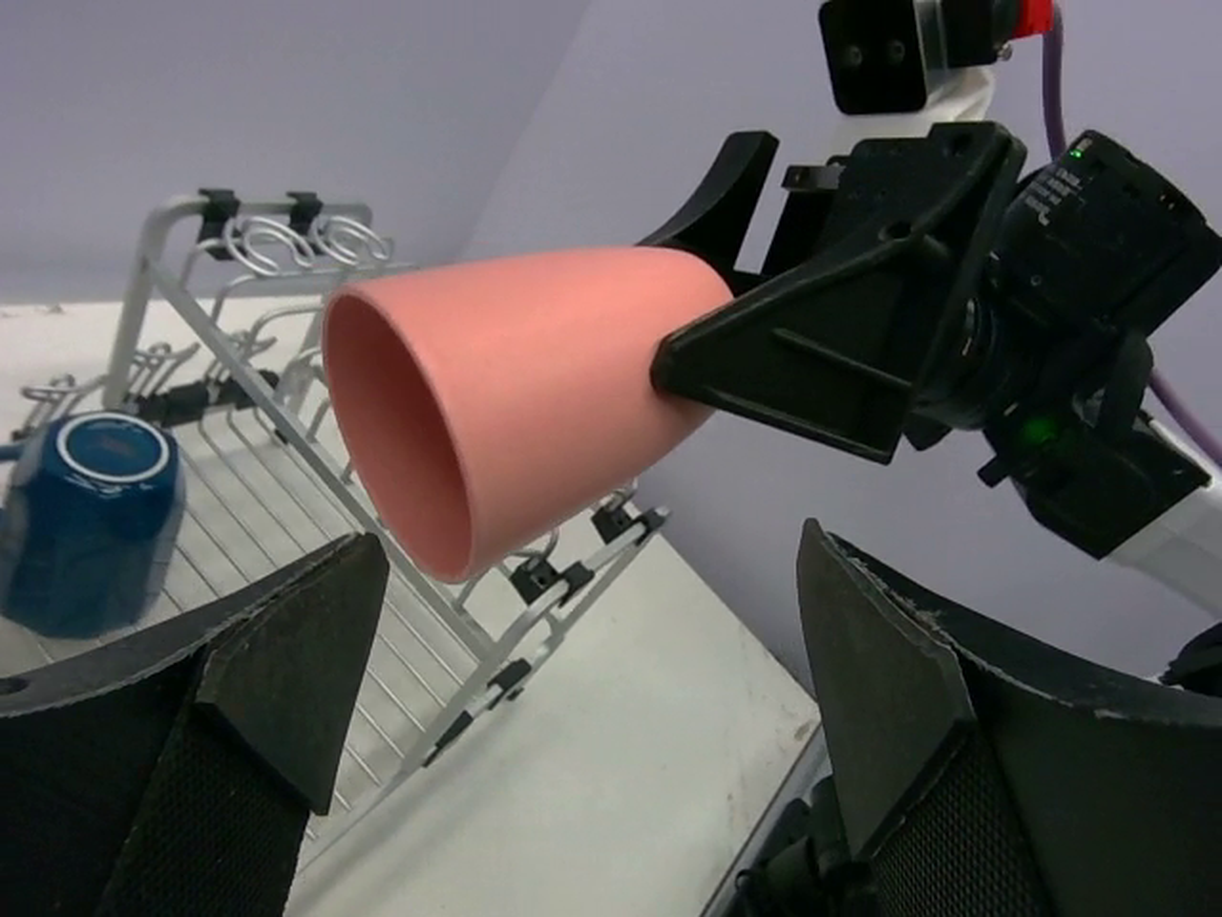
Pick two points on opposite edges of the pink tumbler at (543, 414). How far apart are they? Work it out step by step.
True size ≈ 6.5 cm
Opposite edges: (514, 259), (563, 518)
Apparent size = √((563 - 514)² + (518 - 259)²) = 264 px
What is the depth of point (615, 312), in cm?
18.3
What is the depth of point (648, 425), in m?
0.19
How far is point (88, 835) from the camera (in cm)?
7.0
